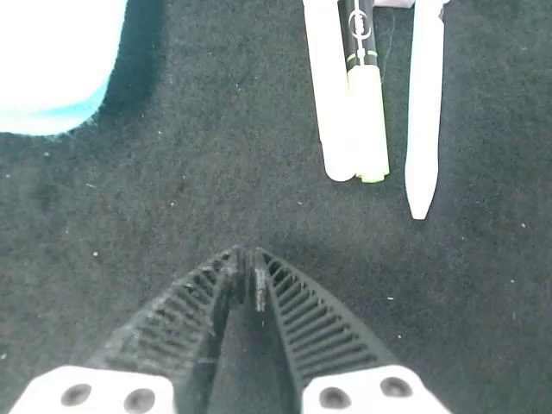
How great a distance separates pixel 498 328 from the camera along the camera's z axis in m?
0.15

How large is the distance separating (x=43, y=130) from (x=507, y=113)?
174mm

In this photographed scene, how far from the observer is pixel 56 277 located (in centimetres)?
13.7

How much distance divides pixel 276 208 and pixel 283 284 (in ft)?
0.13

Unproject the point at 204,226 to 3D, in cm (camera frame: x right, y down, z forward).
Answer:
(-2.4, 0.8, 14.3)

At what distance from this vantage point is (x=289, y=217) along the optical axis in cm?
14.6

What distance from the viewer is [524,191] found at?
0.15 m

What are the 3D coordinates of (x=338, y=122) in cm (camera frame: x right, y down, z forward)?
(2.4, -2.9, 14.1)

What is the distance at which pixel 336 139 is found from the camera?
140 millimetres

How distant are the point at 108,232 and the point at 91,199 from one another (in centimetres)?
1.3

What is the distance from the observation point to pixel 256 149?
0.479ft

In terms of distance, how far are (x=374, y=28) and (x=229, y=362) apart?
0.450 feet

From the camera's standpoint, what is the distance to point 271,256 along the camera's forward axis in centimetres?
12.2

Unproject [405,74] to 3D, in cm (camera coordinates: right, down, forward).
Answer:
(5.2, -5.0, 15.3)

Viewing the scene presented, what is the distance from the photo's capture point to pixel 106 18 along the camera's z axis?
0.14 meters

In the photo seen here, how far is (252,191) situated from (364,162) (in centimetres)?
4.2

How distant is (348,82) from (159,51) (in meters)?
0.07

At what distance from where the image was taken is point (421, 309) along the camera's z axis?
14.8 centimetres
